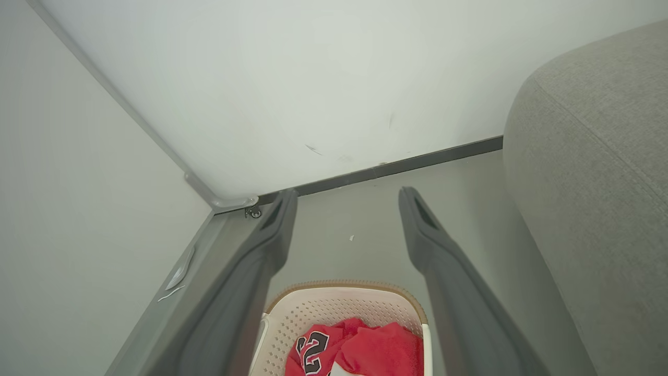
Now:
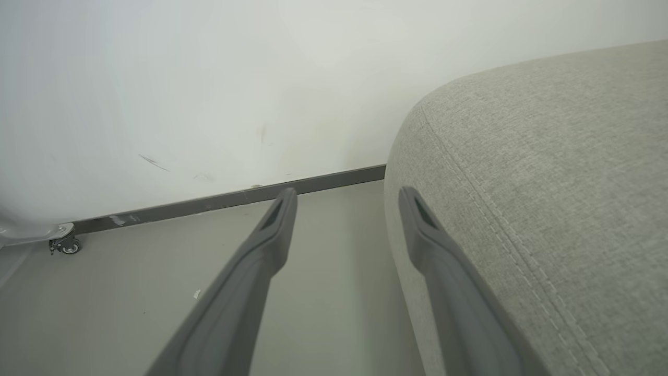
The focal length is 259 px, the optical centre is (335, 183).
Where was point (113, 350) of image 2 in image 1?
[298, 272]
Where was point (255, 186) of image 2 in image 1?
[382, 163]
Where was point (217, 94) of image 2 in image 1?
[361, 94]
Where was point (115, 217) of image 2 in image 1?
[281, 192]
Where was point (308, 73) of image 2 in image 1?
[430, 68]
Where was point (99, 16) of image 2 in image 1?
[292, 53]
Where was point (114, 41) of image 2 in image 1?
[299, 68]
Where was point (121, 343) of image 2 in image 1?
[303, 268]
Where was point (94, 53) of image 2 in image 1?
[286, 77]
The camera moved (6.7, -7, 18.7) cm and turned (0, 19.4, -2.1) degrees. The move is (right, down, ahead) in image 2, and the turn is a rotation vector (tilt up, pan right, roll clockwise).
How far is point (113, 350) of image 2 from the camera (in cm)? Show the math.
Same point in image 1: (298, 272)
Lens distortion: too large to triangulate
Depth ~ 44.5 cm
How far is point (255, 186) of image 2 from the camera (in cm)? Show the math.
Same point in image 1: (382, 163)
Lens distortion: small
Without the rotation = (382, 163) rotated by (0, -19.4, 2.1) degrees = (294, 163)
Shift in x = 294 - 255 = 39 px
Pixels from centre = 294 - 335 = -41 px
Depth = (focal length * move right - pixels from centre * move ahead) / shift = (259 * 6.7 - (-41) * 18.7) / 39 = (1735.3 - (-766.7)) / 39 = 2502 / 39 = 64.2 cm
